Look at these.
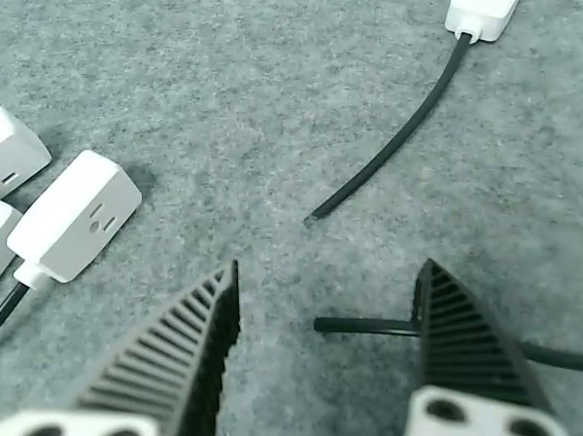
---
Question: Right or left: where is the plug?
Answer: Left

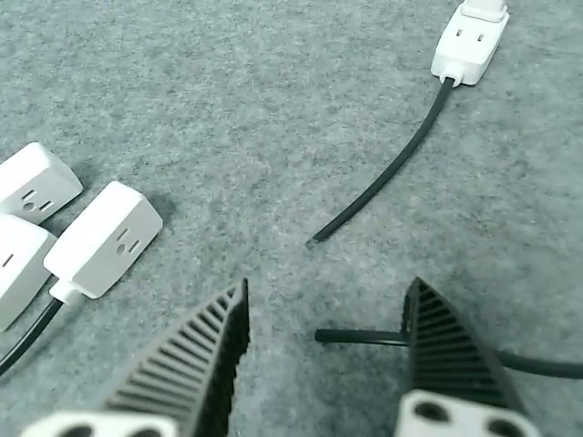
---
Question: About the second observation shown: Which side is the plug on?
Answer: Left

